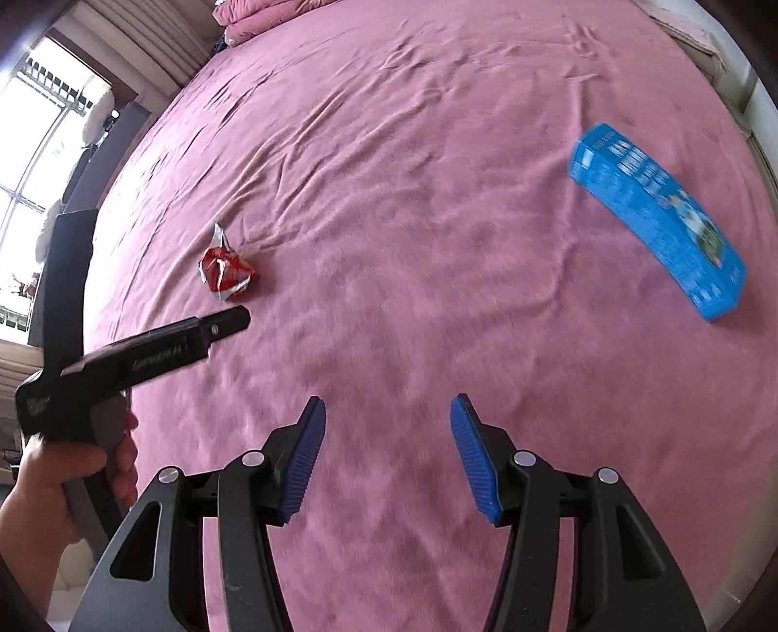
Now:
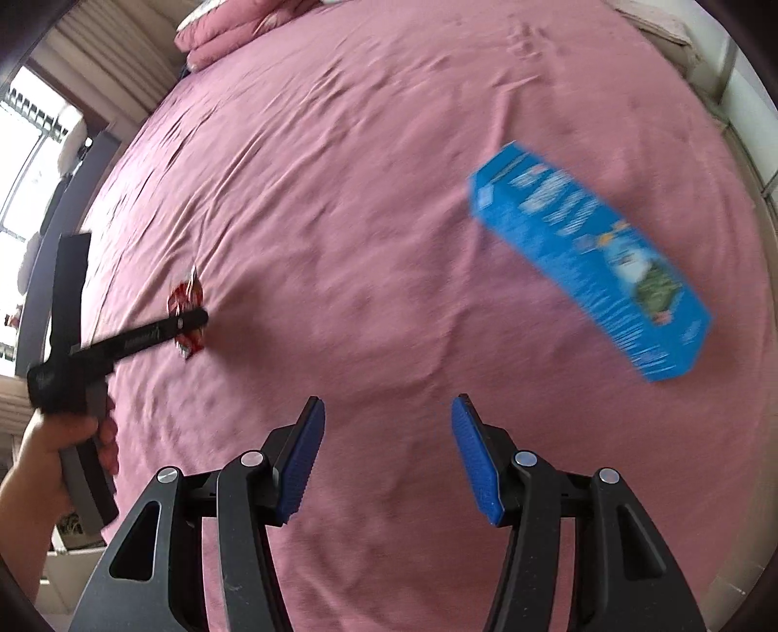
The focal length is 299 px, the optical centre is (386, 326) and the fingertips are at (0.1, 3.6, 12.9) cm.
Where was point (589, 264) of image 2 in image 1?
[666, 216]
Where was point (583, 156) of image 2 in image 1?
[645, 143]
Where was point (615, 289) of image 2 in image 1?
[685, 236]
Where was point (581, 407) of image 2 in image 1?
[662, 331]
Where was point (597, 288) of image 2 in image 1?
[670, 236]
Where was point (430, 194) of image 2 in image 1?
[528, 155]
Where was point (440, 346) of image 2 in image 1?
[557, 273]
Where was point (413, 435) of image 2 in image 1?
[538, 351]
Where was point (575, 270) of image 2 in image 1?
[654, 221]
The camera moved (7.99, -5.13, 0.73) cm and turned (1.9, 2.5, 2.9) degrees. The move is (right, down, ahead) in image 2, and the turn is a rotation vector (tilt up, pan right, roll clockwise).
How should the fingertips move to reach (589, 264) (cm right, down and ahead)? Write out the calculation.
Match in image 1: (666, 216)
Lens distortion: too large to triangulate
Depth ≈ 13.5 cm
Right of the camera ≈ 11.2 cm
Down from the camera ≈ -3.4 cm
From the fingertips = (right, down, depth) − fingertips = (11.2, -3.4, 13.5) − (0.1, 3.6, 12.9) = (11.1, -7.0, 0.6) cm
Between the fingers? no
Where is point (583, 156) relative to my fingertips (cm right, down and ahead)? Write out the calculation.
Match in image 1: (645, 143)
Lens distortion: too large to triangulate
Depth ≈ 18.9 cm
Right of the camera ≈ 17.4 cm
Down from the camera ≈ -15.1 cm
From the fingertips = (right, down, depth) − fingertips = (17.4, -15.1, 18.9) − (0.1, 3.6, 12.9) = (17.3, -18.7, 6.0) cm
Between the fingers? no
